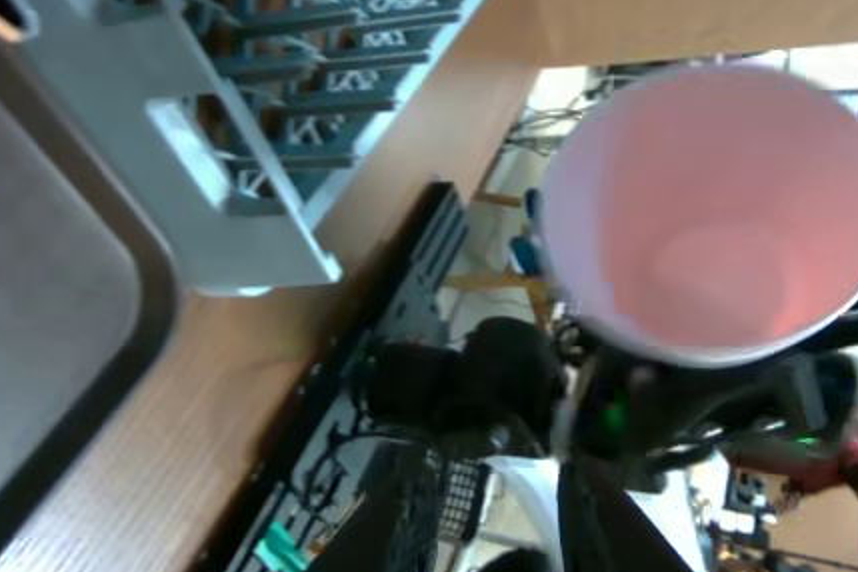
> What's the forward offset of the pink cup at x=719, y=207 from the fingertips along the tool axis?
10.6 centimetres
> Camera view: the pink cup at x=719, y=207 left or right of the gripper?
right
